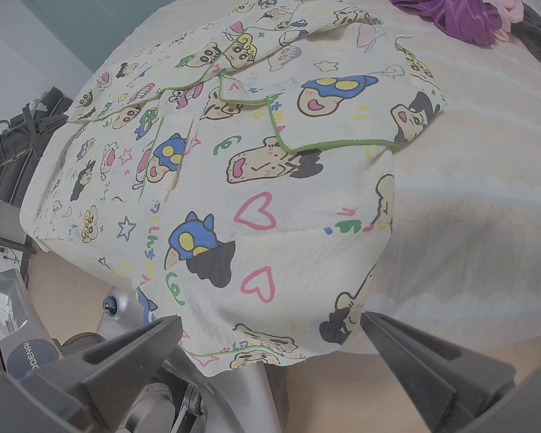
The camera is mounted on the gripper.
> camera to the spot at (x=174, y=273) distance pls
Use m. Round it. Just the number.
0.13
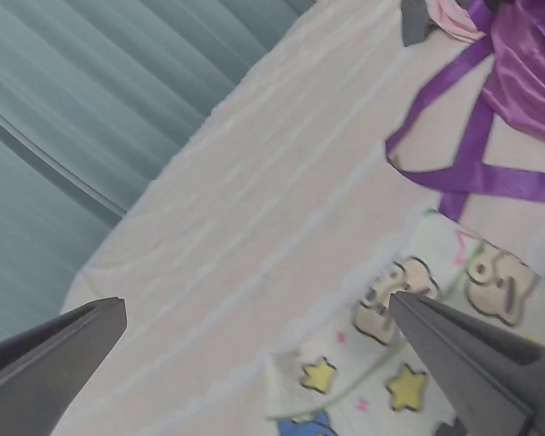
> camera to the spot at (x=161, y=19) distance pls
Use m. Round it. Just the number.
0.96
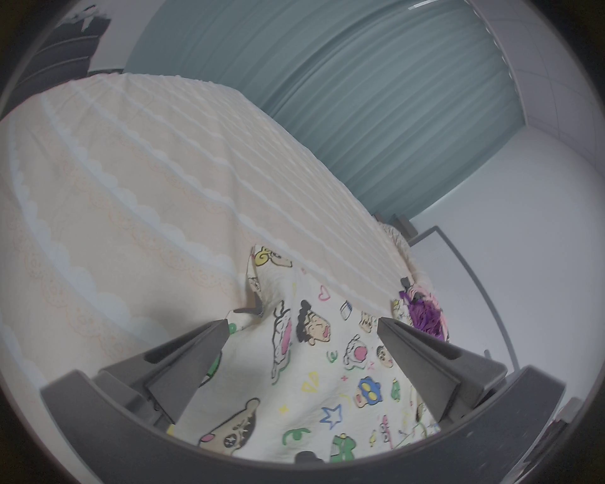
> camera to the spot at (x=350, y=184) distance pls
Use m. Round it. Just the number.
1.39
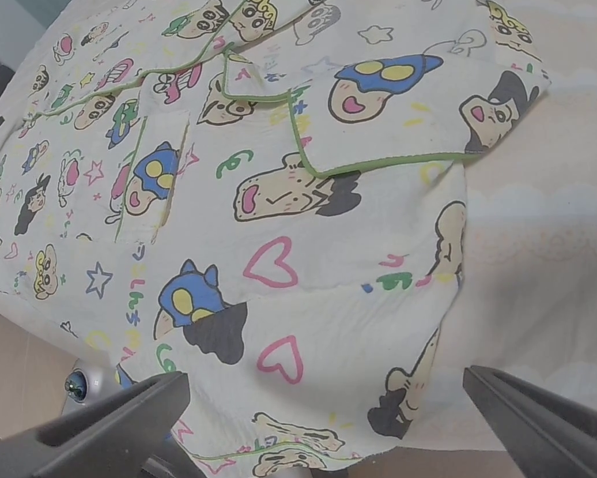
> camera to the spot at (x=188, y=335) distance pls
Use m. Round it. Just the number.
0.14
